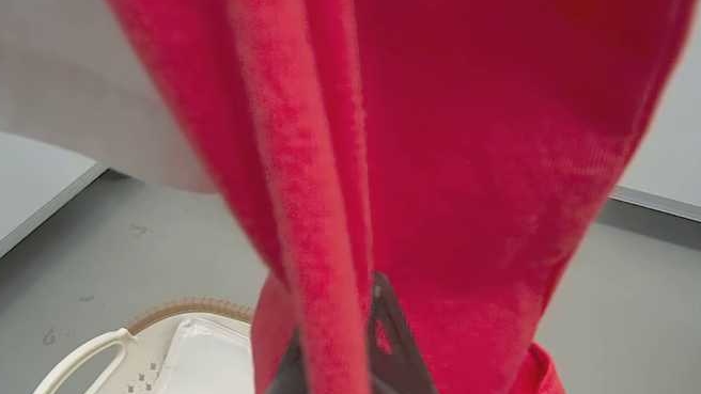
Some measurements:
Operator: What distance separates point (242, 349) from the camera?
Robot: about 0.427 m
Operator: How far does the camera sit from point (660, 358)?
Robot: about 0.542 m
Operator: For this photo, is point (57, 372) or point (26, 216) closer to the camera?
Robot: point (57, 372)
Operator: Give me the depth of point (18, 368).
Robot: about 0.553 m
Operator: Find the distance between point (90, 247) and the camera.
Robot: about 0.685 m
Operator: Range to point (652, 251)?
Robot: about 0.652 m
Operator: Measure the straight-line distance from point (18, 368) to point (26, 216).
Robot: about 0.177 m
